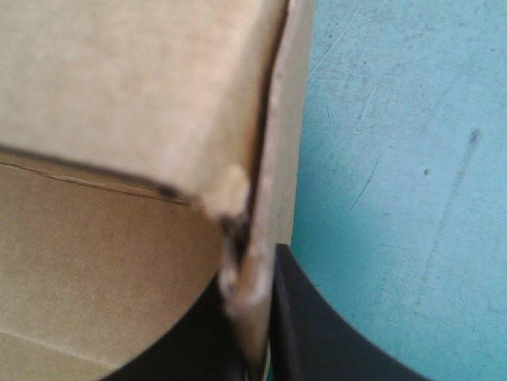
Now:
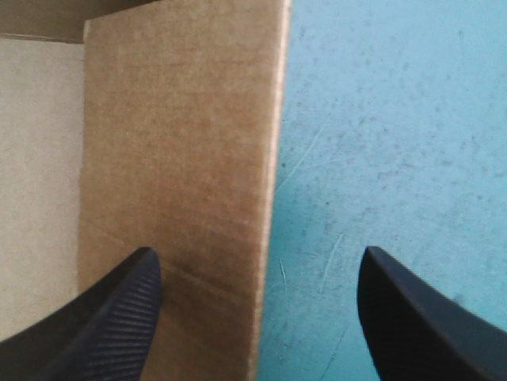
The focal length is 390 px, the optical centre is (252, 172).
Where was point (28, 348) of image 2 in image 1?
on the gripper
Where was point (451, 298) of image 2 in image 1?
[471, 132]
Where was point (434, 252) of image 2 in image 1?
[454, 95]
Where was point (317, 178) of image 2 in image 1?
[356, 44]
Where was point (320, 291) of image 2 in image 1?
[359, 129]
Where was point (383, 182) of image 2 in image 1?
[409, 44]
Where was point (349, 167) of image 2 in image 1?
[382, 34]
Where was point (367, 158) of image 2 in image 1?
[396, 26]
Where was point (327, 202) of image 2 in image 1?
[365, 61]
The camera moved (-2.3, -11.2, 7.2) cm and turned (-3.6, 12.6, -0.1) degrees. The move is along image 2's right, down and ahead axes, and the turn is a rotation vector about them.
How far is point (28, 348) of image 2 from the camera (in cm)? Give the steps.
Same point in image 1: it moves with the camera, so can't triangulate
Estimated depth ≈ 6.9 cm
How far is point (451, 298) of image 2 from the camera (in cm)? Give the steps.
Same point in image 1: (471, 132)
Lens distortion: small
Without the rotation = (471, 132) rotated by (3.6, -12.6, 0.1) degrees = (370, 112)
Shift in y = 112 - 298 = -186 px
Pixels from centre = 112 - 172 = -60 px
Depth = (focal length * move down - pixels from centre * move ahead) / shift = (390 * (-11.2) - (-60) * 7.2) / (-186) = (-4368 - (-432)) / (-186) = -3936 / (-186) = 21.2 cm
